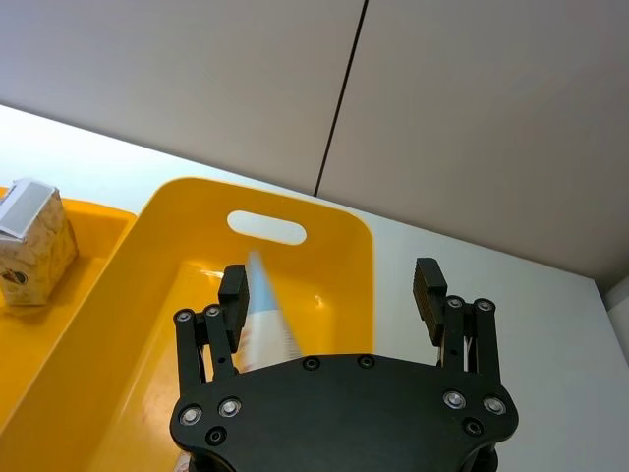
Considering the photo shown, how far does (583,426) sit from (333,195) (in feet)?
1.328

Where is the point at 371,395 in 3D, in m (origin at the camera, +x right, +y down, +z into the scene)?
(0.016, 0.047, 0.111)

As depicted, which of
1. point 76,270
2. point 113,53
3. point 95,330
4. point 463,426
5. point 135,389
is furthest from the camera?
point 113,53

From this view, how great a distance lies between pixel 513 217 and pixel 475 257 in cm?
7.6

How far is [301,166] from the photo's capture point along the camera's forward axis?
0.552 metres

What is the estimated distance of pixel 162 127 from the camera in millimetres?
558

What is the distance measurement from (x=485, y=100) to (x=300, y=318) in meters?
0.311

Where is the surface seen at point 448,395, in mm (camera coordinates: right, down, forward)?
(38, 46, 110)

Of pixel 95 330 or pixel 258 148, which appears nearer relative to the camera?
pixel 95 330

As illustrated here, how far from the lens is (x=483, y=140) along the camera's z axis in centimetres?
44.9

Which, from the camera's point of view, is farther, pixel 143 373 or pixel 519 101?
pixel 519 101

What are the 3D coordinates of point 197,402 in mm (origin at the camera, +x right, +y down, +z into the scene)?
(-35, 50, 114)

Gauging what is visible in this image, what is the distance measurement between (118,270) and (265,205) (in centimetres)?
14.4

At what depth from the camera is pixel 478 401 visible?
10.8 cm

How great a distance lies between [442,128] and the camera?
454mm

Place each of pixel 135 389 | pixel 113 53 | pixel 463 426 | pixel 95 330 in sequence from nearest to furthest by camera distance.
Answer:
pixel 463 426 < pixel 95 330 < pixel 135 389 < pixel 113 53

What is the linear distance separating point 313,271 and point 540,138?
29.5cm

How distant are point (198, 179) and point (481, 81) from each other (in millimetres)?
307

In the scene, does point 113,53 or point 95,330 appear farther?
point 113,53

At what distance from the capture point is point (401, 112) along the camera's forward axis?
0.455m

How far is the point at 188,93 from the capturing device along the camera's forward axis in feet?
1.666

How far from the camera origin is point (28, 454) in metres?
0.228

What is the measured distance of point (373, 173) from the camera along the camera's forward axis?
0.530m
